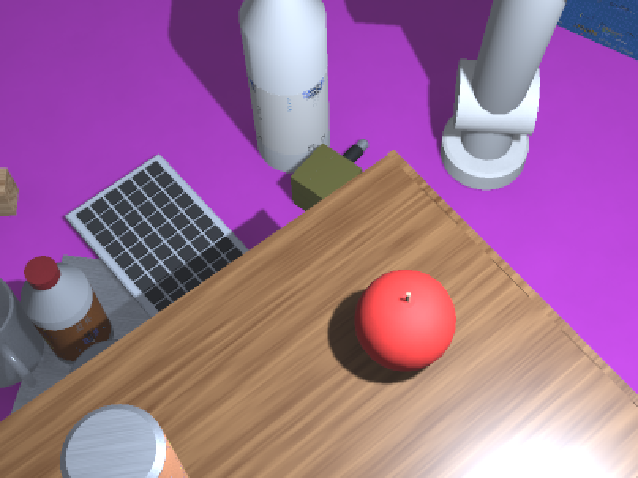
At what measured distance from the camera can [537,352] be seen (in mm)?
662

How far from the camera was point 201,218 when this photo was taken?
1.120 metres

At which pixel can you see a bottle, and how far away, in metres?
(286,63), 0.984 metres

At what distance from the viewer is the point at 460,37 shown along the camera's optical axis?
1261 mm

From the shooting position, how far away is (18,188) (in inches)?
45.80

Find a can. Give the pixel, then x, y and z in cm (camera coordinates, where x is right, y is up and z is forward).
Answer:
[130, 477], at (-9.3, -11.9, 49.6)

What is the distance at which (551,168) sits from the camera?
1162 millimetres

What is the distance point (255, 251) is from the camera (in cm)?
70.6

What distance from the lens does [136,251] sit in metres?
1.103
